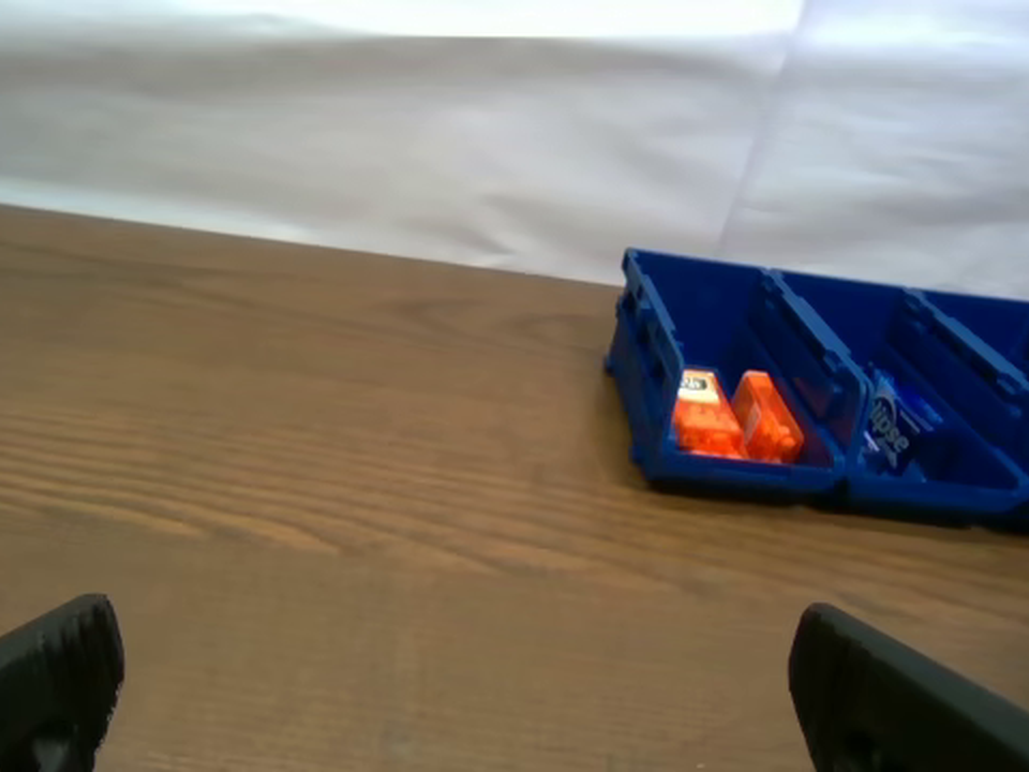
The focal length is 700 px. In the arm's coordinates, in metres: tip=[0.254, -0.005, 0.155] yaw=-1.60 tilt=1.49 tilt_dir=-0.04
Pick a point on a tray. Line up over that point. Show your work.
Tray: pixel (972, 438)
Going straight down, the gripper lands: below the image
Offset right in the image ≈ 0.297 m
Offset up in the image ≈ 0.270 m
Image right, in the arm's axes = (cos(yaw), sin(yaw)) = (cos(-1.60), sin(-1.60)) = (-0.029, -1.000)
Image up, in the arm's axes = (-sin(yaw), cos(yaw)) = (1.000, -0.029)
Move = offset right · image right + offset up · image up = 0.297 · (-0.029, -1.000) + 0.270 · (1.000, -0.029) = (0.261, -0.305) m
Goal = tip + move = (0.254, -0.005) + (0.261, -0.305) = (0.515, -0.310) m
Distance to move = √(0.261² + (-0.305)²) = 0.401 m
Lined up before the move (within 0.02 m)? 0.401 ≥ 0.02, so no
